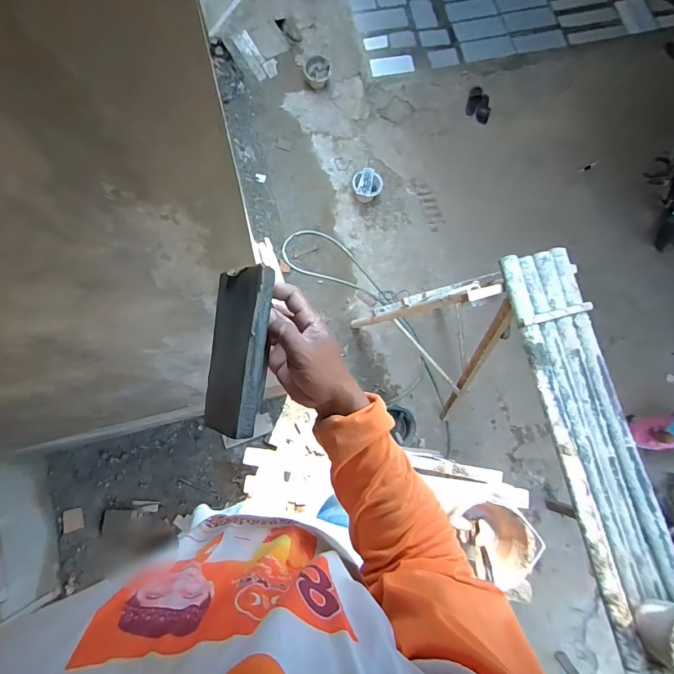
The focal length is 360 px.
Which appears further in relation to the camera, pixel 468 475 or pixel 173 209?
pixel 468 475

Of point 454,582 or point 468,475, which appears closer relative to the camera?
point 454,582

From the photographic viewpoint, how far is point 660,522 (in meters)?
1.374

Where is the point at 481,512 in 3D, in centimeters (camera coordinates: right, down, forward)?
(50.2, 62.2, 130.1)

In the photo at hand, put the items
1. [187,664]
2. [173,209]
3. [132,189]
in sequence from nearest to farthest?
[187,664]
[132,189]
[173,209]

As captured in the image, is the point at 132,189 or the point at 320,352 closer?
the point at 320,352

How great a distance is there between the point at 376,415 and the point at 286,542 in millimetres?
165

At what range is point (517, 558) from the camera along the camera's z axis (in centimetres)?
121.1

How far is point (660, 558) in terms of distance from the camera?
1391 millimetres

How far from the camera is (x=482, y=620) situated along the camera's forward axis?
29.8 centimetres

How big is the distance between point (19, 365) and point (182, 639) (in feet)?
3.131

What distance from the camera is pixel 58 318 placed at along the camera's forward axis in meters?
0.615

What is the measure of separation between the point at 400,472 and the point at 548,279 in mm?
1500

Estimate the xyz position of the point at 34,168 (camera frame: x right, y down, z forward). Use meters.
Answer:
(-0.291, -0.161, 0.327)

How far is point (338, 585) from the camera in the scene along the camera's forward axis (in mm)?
293

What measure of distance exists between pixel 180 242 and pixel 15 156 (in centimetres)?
21.8

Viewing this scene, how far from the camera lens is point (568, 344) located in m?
1.521

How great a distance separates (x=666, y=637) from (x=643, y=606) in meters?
0.090

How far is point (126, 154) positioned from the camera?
34.5cm

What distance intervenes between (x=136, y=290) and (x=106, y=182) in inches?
11.01

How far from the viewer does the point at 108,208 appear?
40.7 cm

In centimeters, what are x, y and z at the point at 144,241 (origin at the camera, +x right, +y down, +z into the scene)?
(-26.4, -12.9, 47.7)

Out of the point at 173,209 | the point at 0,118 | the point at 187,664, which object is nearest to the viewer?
the point at 187,664
